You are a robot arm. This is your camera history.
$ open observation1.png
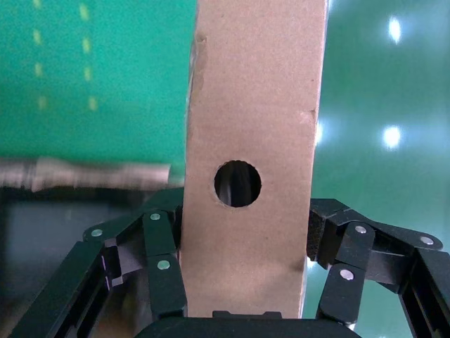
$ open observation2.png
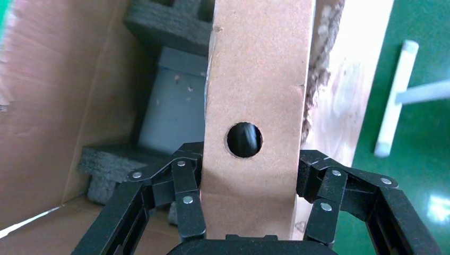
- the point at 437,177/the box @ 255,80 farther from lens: the point at 437,177
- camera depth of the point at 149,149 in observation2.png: 45.9 cm
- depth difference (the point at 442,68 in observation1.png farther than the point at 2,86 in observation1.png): 46.4 cm
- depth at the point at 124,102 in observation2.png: 44.8 cm
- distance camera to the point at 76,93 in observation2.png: 33.4 cm
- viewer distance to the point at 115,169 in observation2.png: 37.8 cm
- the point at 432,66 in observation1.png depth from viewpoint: 92.4 cm
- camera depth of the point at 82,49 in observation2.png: 32.3 cm
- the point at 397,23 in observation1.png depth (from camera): 87.6 cm
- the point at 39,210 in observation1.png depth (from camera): 51.1 cm
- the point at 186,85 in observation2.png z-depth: 46.0 cm
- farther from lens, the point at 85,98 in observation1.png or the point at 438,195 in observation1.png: the point at 438,195 in observation1.png
